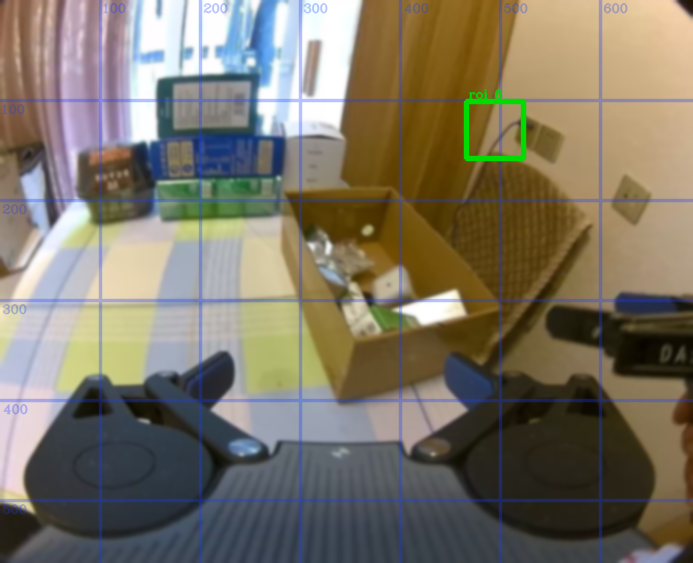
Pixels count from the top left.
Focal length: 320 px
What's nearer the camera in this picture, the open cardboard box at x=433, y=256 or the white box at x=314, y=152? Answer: open cardboard box
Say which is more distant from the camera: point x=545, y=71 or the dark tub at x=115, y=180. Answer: point x=545, y=71
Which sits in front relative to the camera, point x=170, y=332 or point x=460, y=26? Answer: point x=170, y=332
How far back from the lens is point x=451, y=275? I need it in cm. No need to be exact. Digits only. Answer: 47
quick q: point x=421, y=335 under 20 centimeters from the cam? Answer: No.
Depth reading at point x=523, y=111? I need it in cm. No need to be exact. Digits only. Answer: 76
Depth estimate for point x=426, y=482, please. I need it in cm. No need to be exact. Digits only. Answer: 5
